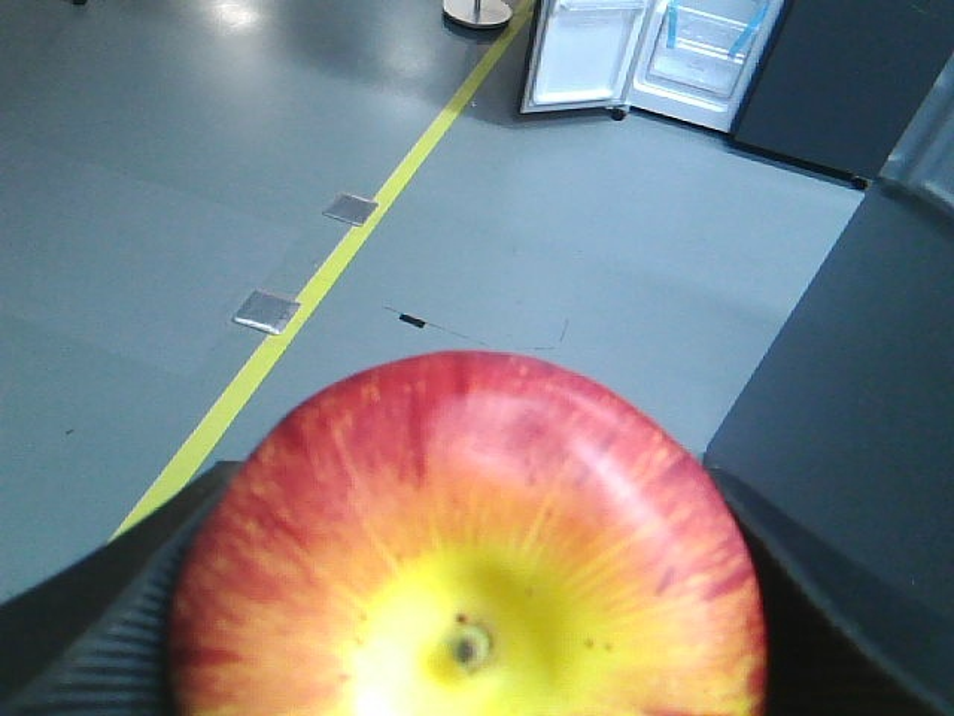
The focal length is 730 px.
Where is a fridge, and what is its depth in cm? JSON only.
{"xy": [674, 58], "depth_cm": 245.8}
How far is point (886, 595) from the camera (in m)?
0.09
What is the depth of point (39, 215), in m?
1.88
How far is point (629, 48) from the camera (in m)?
2.33
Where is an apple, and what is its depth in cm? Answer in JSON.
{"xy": [465, 533], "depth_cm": 8.8}
